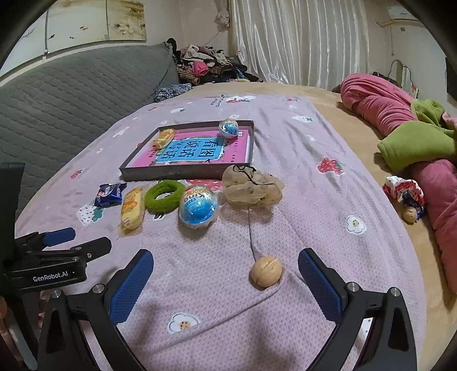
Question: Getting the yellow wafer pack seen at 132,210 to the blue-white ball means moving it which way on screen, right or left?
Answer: right

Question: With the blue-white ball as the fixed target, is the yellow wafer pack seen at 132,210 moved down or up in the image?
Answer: up

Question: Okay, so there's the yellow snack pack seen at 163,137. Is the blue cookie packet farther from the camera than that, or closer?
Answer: closer

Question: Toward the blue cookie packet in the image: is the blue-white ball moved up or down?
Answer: down

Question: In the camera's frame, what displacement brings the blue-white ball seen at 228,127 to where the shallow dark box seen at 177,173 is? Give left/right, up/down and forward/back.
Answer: left by 0.104 m, down by 0.121 m and back by 0.062 m

